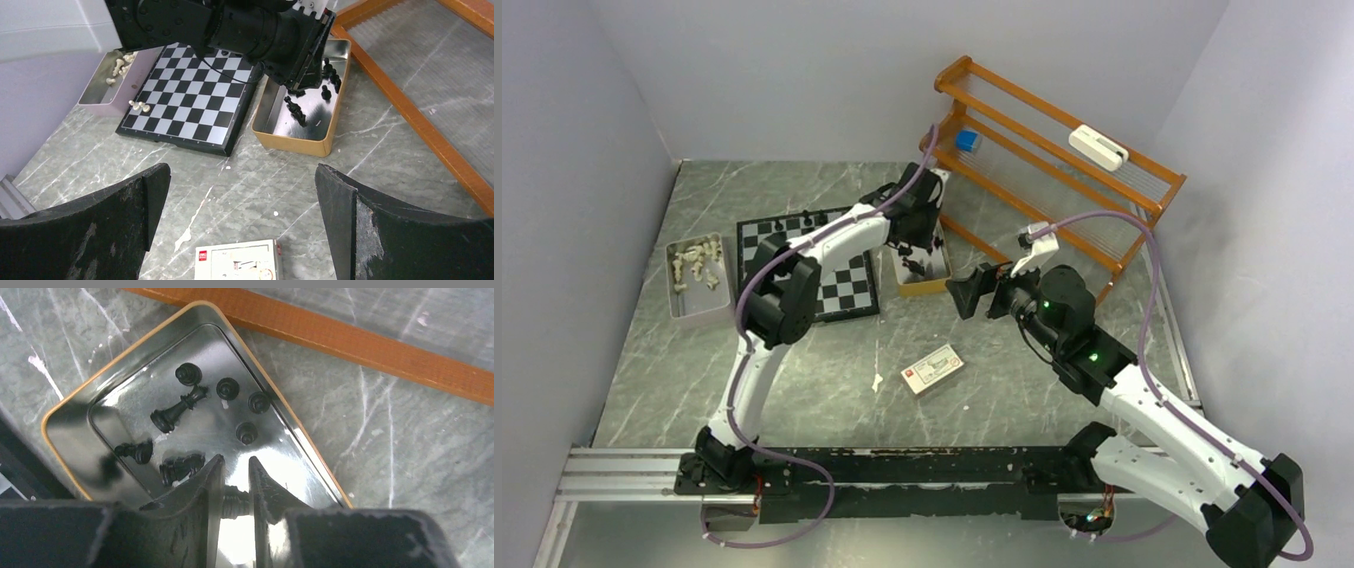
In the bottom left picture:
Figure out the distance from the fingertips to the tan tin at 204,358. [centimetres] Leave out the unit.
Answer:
7.5
